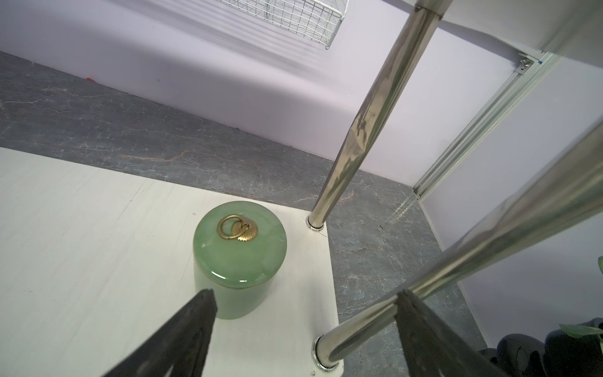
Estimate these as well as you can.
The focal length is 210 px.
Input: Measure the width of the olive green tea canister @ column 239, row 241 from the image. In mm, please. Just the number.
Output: 73
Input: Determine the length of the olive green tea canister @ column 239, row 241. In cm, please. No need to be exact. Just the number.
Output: 11
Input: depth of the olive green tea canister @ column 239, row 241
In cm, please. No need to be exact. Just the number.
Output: 18
